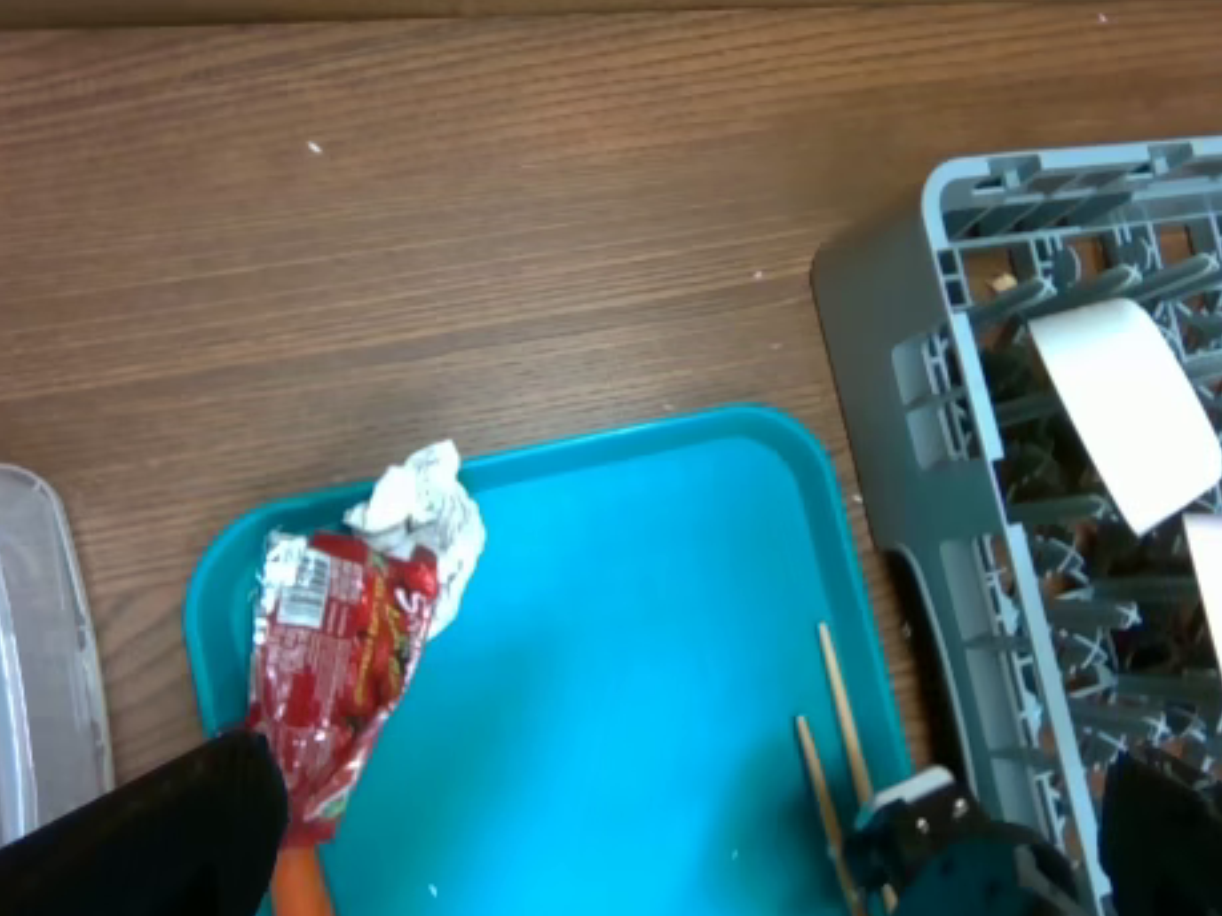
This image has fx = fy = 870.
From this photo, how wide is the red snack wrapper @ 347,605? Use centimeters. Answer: Approximately 5.9 centimeters.
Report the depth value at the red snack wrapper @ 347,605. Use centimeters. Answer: Approximately 35.3 centimeters.
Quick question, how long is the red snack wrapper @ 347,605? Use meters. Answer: It's about 0.124 meters long.
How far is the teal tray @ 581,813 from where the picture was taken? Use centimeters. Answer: It's roughly 40.0 centimeters from the lens.
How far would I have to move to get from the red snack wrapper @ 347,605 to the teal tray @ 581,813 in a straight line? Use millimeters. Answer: Somewhere around 145 millimeters.
